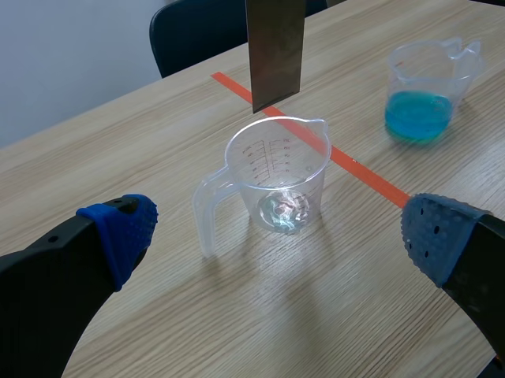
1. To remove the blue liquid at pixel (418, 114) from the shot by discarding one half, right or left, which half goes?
Right.
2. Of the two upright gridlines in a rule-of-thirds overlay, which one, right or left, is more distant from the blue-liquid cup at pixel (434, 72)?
Left.
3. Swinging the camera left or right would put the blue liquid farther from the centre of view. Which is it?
Left.
